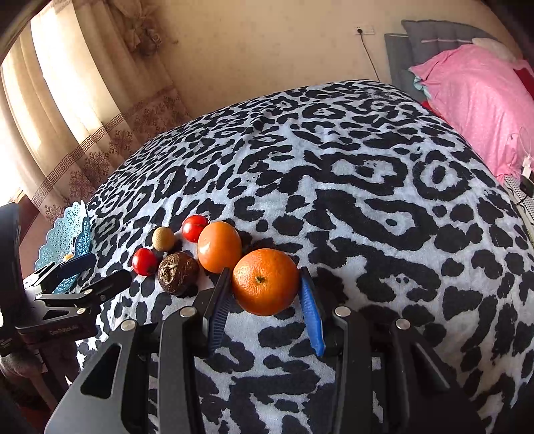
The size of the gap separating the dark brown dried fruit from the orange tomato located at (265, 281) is 63 mm.
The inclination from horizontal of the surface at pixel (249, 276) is 8 degrees.
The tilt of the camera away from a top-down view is 43 degrees.
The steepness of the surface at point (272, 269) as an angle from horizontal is 22 degrees.
